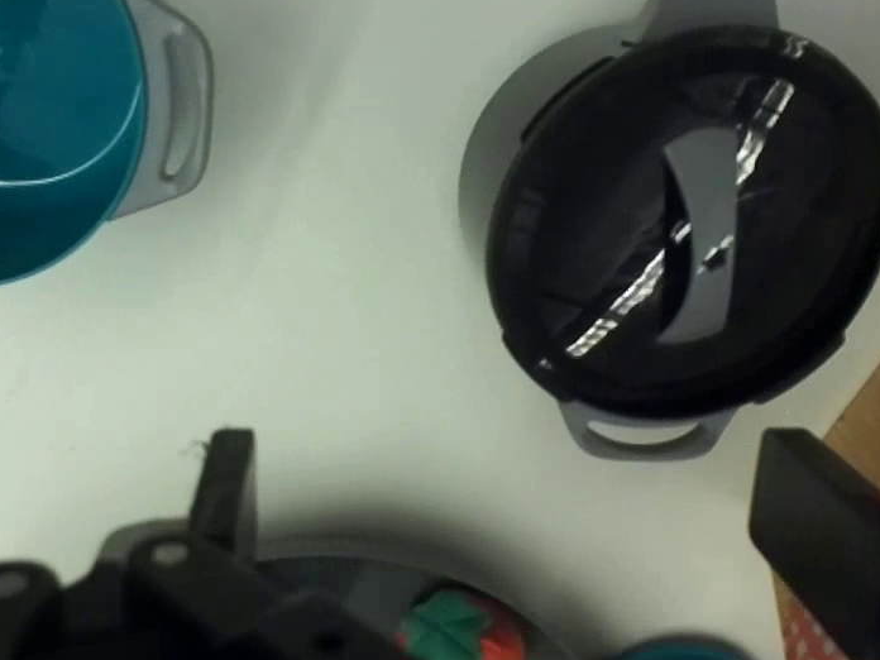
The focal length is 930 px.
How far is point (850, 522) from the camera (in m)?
0.13
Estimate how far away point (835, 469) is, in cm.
13.8
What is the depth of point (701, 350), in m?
0.27
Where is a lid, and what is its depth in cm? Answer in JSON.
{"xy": [692, 214], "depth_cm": 24.1}
